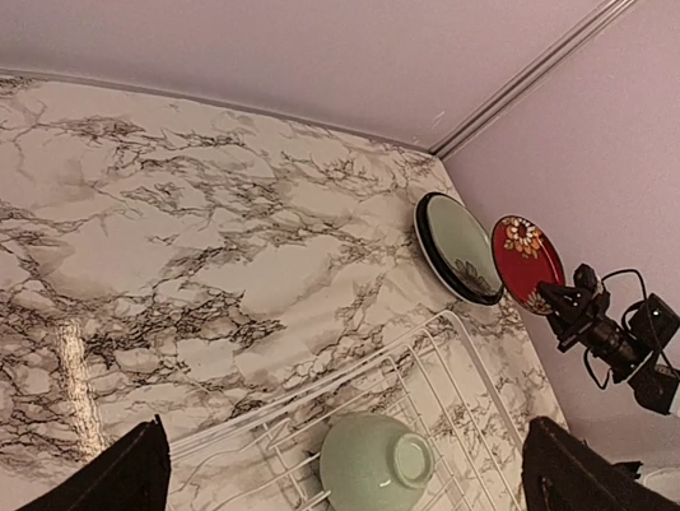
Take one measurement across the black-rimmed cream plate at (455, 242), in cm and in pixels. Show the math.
True size ≈ 20.6 cm
Edges: (430, 192), (485, 303)
Size in pixels = √((485 - 430)² + (303 - 192)²) = 124 px
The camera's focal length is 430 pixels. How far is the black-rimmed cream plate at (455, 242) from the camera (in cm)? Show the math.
Depth = focal length × true size / size in pixels = 430 × 20.6 / 124 = 71.4 cm
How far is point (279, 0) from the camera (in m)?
0.483
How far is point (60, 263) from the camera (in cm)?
32.1
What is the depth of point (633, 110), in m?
0.673
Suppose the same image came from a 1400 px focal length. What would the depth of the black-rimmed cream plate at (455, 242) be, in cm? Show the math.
Depth = focal length × true size / size in pixels = 1400 × 20.6 / 124 = 232.6 cm
